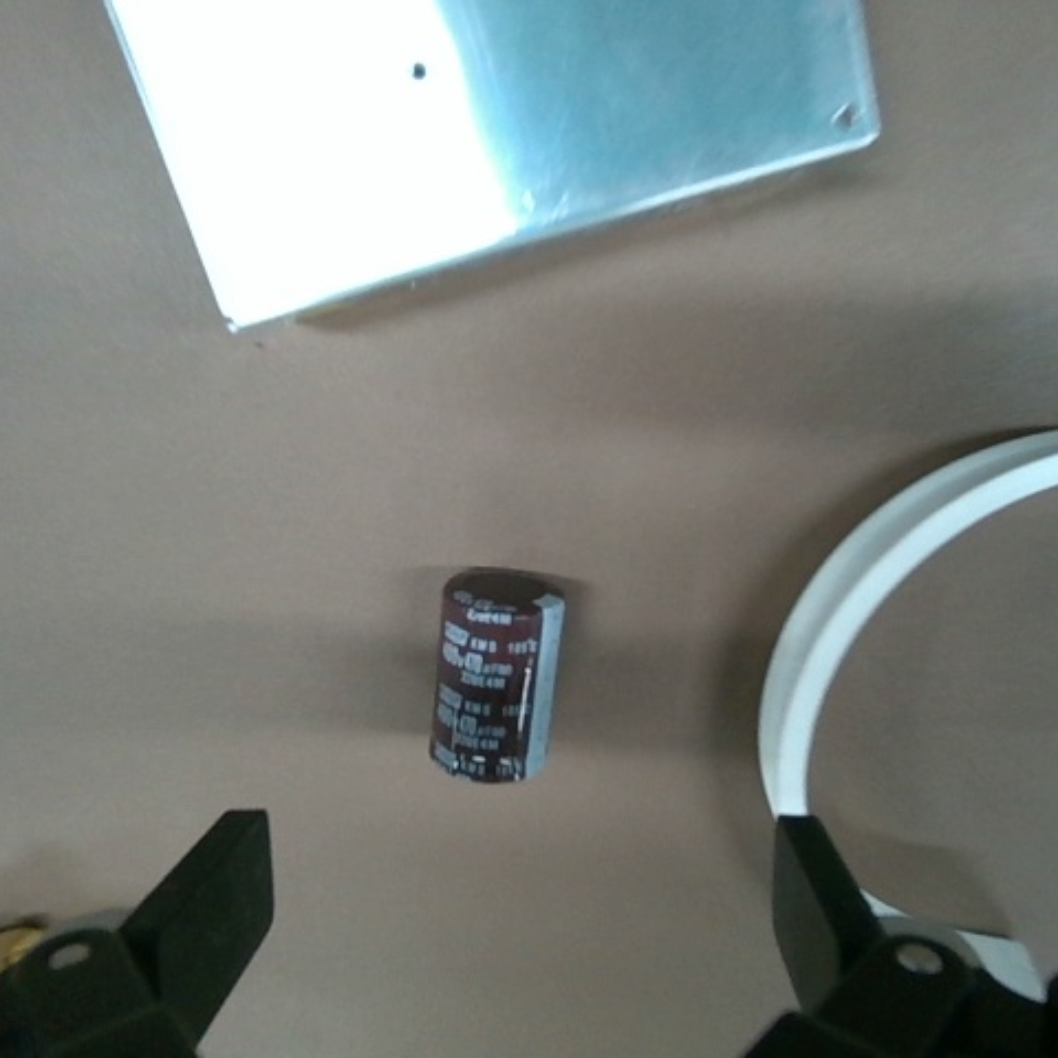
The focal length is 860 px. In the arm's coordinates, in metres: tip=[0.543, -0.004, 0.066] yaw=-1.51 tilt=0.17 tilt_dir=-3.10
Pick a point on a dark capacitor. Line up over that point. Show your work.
Dark capacitor: pixel (494, 677)
Spot straight below the gripper: (533, 747)
Error right in the image: about -0.008 m
Error up in the image: about 0.020 m
Image right, in the arm's axes = (cos(yaw), sin(yaw)) = (cos(-1.51), sin(-1.51)) = (0.061, -0.998)
Image up, in the arm's axes = (-sin(yaw), cos(yaw)) = (0.998, 0.061)
Move = error right * image right + error up * image up = -0.008 * (0.061, -0.998) + 0.020 * (0.998, 0.061) = (0.019, 0.009) m
Target = tip + move = (0.543, -0.004) + (0.019, 0.009) = (0.562, 0.005) m
Length of the move = sqrt(0.019^2 + 0.009^2) = 0.021 m
Lined up before the move (within 0.02 m)? 0.021 >= 0.02, so no
